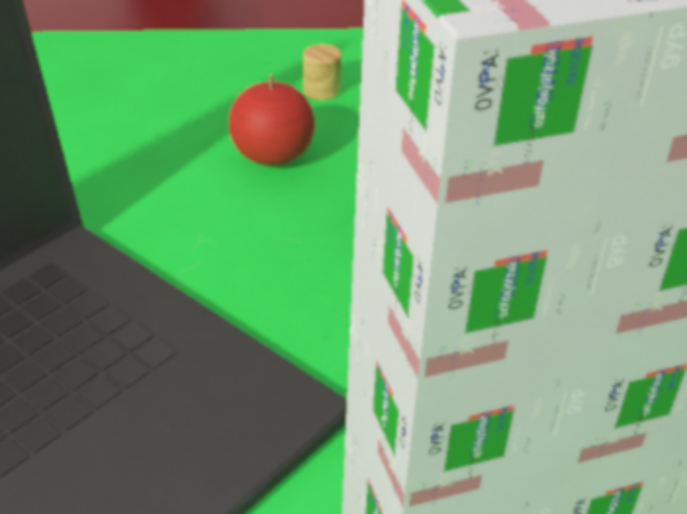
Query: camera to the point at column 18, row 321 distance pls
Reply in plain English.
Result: Seen from the camera, the point at column 18, row 321 lies at a depth of 52.3 centimeters.
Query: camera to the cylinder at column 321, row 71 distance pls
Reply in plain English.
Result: Seen from the camera, the cylinder at column 321, row 71 lies at a depth of 72.4 centimeters.
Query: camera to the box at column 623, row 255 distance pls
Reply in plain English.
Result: Seen from the camera, the box at column 623, row 255 lies at a depth of 25.7 centimeters.
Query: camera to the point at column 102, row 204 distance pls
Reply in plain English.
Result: Seen from the camera, the point at column 102, row 204 lies at a depth of 63.0 centimeters.
